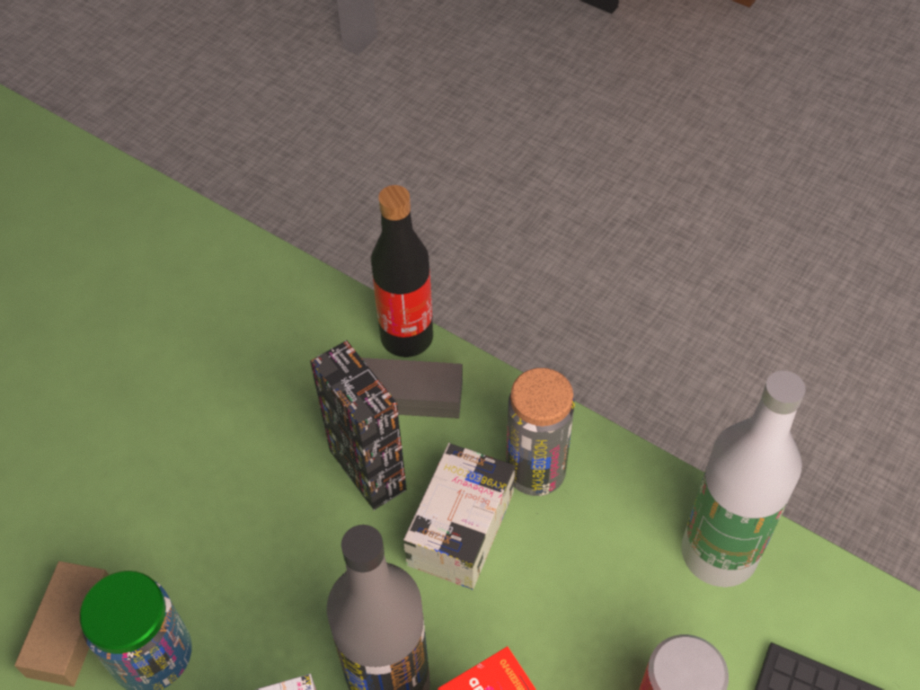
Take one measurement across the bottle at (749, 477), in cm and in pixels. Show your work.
Real span ≈ 7.3 cm
Edges: (707, 463), (791, 492)
Apparent span = √((791 − 707)² + (492 − 463)²) = 89 px
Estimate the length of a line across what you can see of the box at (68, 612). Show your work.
Real span ≈ 11.0 cm
Edges: (42, 680), (87, 566)
Apparent span = √((87 − 42)² + (680 − 566)²) = 123 px
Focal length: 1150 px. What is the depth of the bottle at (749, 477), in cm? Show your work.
Depth = focal length × real span ÷ apparent span = 1150 × 7.3 ÷ 89 = 94.3 cm
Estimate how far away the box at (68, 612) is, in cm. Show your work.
Depth = focal length × real span ÷ apparent span = 1150 × 11.0 ÷ 123 = 102.8 cm
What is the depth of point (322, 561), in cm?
114.4
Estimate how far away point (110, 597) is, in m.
1.005
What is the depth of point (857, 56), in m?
2.686
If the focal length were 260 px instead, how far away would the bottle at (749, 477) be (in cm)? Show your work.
Depth = focal length × real span ÷ apparent span = 260 × 7.3 ÷ 89 = 21.3 cm
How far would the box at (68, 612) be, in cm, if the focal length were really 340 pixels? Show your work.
Depth = focal length × real span ÷ apparent span = 340 × 11.0 ÷ 123 = 30.4 cm
